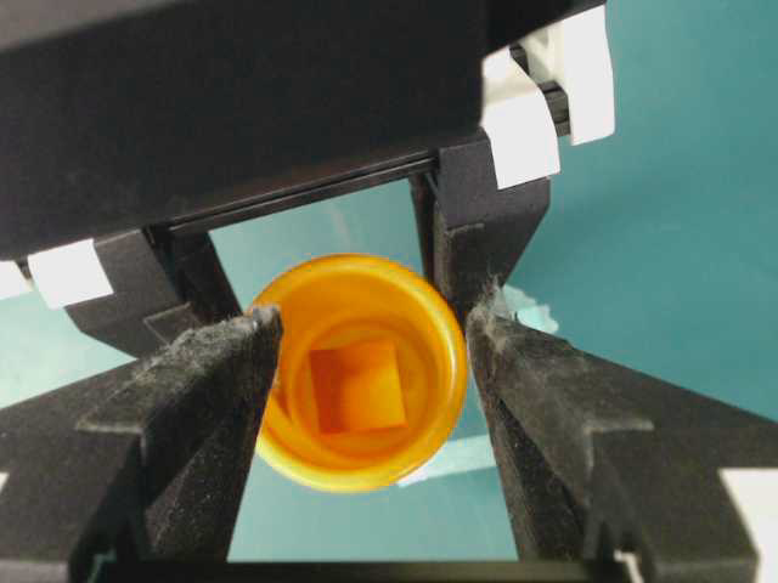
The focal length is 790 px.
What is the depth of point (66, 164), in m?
0.073
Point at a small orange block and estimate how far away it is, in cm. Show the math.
Pixel: (358, 391)
Edge pixels: (351, 345), (363, 430)
Size in the image = sqrt((363 - 351)**2 + (430 - 345)**2) = 86 px
True size ~ 2.2 cm
Distance = focal length * true size / size in the image = 790 * 2.2 / 86 = 20.2 cm
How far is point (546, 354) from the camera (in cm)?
12.3
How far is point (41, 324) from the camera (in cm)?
33.0
